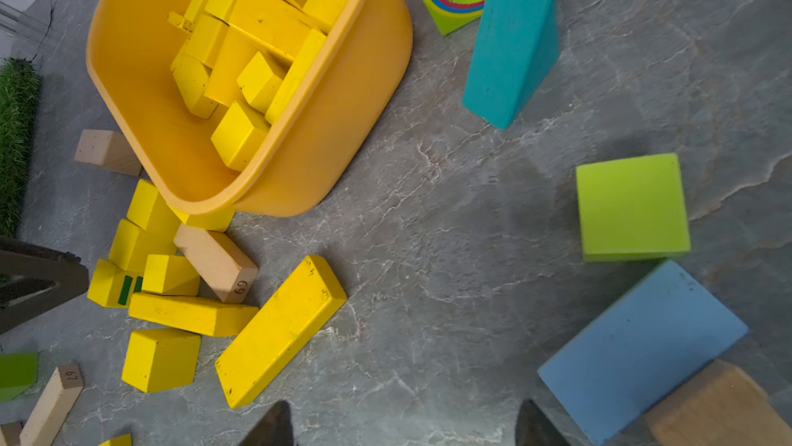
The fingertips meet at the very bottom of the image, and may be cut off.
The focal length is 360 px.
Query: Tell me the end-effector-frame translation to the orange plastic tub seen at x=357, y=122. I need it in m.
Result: Left by 0.02 m, then up by 0.05 m, then forward by 0.13 m
